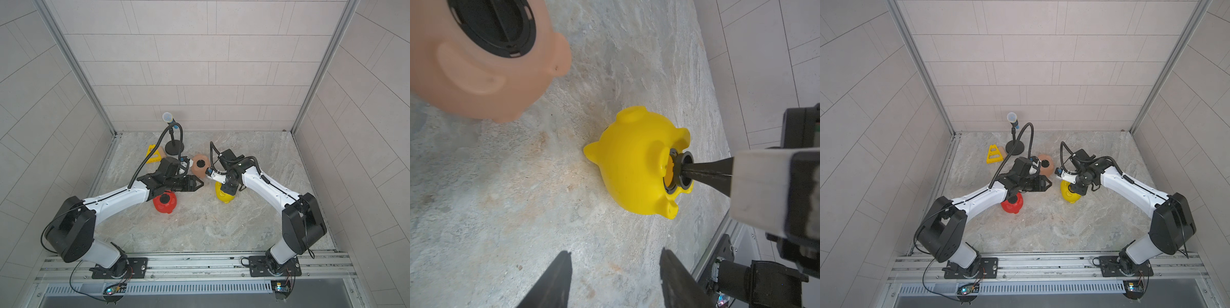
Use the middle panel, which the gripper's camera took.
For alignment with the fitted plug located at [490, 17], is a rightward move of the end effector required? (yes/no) no
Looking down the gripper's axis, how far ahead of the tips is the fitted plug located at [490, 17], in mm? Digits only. 64
